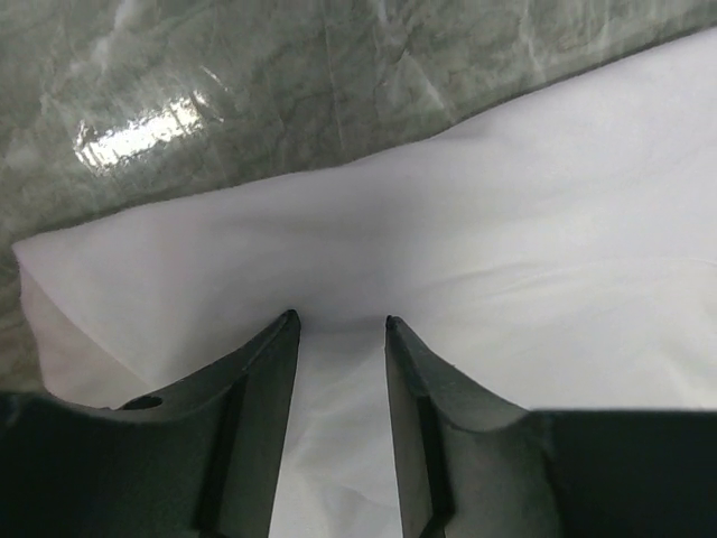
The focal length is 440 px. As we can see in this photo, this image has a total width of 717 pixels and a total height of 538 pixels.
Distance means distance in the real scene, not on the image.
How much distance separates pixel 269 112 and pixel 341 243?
45 mm

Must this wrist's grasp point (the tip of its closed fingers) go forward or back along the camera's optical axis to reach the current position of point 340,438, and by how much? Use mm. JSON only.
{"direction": "forward", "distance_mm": 25}

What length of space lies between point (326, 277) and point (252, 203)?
0.034 metres

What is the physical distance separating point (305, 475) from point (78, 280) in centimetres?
11.2

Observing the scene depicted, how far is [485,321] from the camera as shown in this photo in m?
0.173

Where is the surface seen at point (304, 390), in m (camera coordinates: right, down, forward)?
(-0.020, 0.044, 0.163)

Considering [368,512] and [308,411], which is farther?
[368,512]

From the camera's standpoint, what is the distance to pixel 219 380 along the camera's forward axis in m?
0.087

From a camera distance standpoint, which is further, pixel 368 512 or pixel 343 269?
pixel 368 512

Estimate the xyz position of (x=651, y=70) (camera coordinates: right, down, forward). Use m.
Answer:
(0.098, -0.067, 0.145)

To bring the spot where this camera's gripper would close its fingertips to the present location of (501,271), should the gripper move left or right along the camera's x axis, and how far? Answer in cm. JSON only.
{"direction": "right", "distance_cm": 6.0}

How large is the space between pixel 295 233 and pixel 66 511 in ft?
0.341

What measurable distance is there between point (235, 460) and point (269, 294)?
7.0 cm

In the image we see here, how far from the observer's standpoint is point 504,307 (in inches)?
6.79

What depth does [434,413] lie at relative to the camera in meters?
0.071

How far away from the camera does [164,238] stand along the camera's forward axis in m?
0.130

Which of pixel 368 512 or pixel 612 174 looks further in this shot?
pixel 368 512

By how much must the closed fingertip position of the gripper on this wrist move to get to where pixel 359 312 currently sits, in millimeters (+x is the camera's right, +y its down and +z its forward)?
(7, -3, 6)

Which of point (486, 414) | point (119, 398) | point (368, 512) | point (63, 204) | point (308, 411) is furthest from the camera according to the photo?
point (368, 512)

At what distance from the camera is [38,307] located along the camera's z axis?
13.2 centimetres

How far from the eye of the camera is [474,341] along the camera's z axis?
175 millimetres

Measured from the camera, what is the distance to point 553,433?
32 mm

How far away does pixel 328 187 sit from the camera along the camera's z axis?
0.134 m

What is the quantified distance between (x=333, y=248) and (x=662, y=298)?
0.151 m

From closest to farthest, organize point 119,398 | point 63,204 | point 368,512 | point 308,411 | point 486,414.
point 486,414
point 63,204
point 119,398
point 308,411
point 368,512

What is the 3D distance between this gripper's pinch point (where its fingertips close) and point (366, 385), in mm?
34

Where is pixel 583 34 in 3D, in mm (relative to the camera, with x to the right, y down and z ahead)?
(72, -76, 138)
